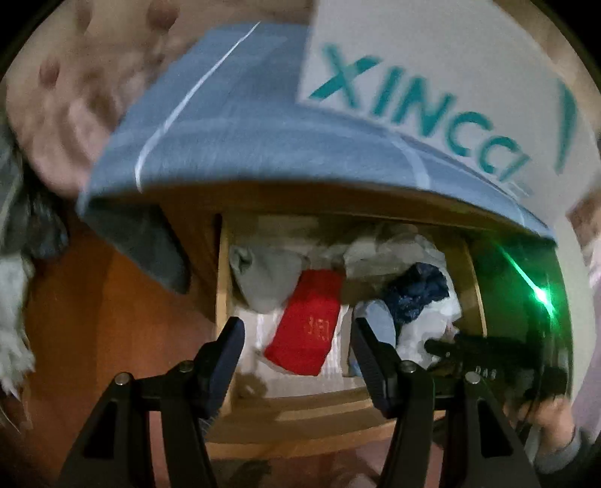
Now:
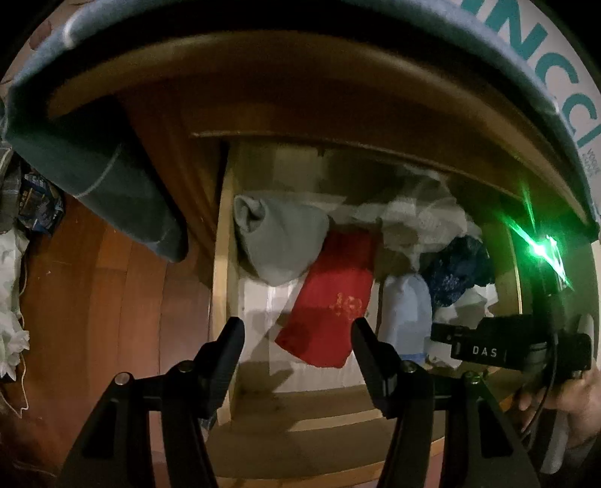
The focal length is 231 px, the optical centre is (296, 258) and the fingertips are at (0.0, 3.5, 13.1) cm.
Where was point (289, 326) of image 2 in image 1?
[275, 344]
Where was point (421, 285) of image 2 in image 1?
[382, 307]
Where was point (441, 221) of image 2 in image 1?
[398, 254]
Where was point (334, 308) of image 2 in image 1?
[307, 328]
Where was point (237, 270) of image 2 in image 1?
[233, 301]
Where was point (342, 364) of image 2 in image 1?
[318, 373]
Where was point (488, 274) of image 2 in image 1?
[442, 292]
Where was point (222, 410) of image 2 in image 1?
[224, 404]
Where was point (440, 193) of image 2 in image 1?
[398, 229]
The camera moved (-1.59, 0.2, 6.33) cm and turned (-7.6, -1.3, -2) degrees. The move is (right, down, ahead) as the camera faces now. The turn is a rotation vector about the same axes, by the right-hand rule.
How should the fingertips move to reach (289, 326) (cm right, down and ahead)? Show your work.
In image 1: (275, 344)
Lens distortion: too large to triangulate
Depth by eye: about 18.7 cm
Right of the camera: about -0.6 cm
Down from the camera: about 5.7 cm
From the fingertips = (right, down, depth) - fingertips = (-0.6, 5.7, 18.7) - (0.0, 3.5, 13.1) = (-0.6, 2.2, 5.6) cm
Between the fingers? no
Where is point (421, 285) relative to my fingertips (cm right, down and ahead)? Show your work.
In image 1: (382, 307)
Lens distortion: too large to triangulate
Depth by eye: about 20.1 cm
Right of the camera: about 12.1 cm
Down from the camera: about 2.7 cm
From the fingertips = (right, down, depth) - fingertips = (12.1, 2.7, 20.1) - (0.0, 3.5, 13.1) = (12.1, -0.8, 7.0) cm
Between the fingers? no
